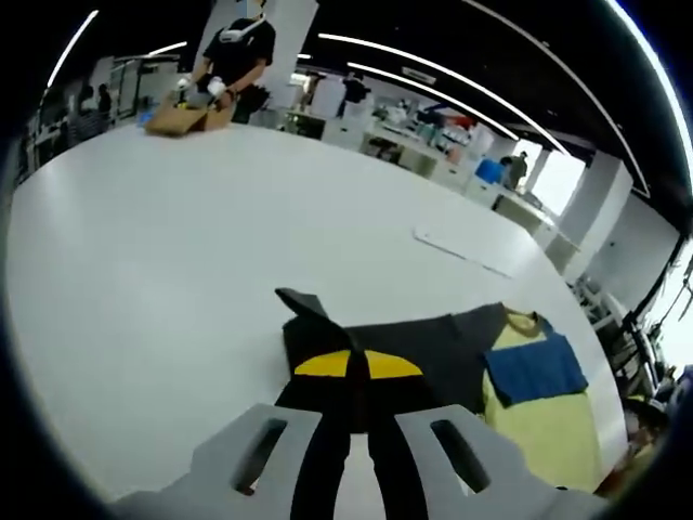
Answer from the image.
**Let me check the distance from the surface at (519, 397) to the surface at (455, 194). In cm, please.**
90.5

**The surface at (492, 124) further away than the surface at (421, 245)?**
yes

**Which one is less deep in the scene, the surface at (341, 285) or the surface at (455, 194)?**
surface at (341, 285)

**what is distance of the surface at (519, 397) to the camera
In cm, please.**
20.4

